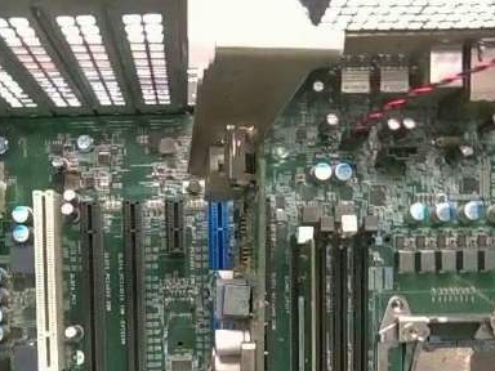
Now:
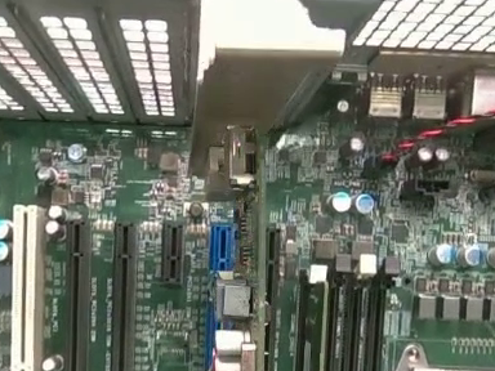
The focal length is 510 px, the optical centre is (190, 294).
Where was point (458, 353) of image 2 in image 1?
[437, 302]
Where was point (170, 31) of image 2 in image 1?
[165, 23]
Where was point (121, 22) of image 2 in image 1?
[123, 17]
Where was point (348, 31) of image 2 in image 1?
[311, 13]
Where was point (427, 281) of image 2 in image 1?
[405, 238]
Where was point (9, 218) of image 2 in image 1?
[28, 203]
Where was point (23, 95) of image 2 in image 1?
[38, 92]
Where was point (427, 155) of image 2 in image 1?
[396, 125]
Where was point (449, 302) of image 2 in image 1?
[425, 255]
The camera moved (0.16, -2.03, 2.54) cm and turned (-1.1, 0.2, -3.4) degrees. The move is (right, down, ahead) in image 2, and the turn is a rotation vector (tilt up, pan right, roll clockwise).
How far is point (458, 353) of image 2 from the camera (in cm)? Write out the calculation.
In image 1: (437, 302)
Lens distortion: small
Corrected for the turn = (437, 302) rotated by (1.1, -0.2, 3.4) degrees = (434, 307)
Parallax in y = 307 − 353 = -46 px
Pixels from centre = 307 − 294 = 13 px
Depth = (focal length × move down − pixels from centre × move ahead) ÷ parallax = (510 × (-2.03) − 13 × 2.54) ÷ (-46) = (-1035.3 − 33.02) ÷ (-46) = -1068.32 ÷ (-46) = 23.2 cm
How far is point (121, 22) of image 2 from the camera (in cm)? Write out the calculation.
In image 1: (123, 17)
Lens distortion: small
Corrected for the turn = (123, 17) rotated by (1.1, -0.2, 3.4) degrees = (137, 0)
Parallax in y = 0 − 22 = -22 px
Pixels from centre = 0 − 294 = -294 px
Depth = (focal length × move down − pixels from centre × move ahead) ÷ parallax = (510 × (-2.03) − (-294) × 2.54) ÷ (-22) = (-1035.3 − (-746.76)) ÷ (-22) = -288.54 ÷ (-22) = 13.1 cm
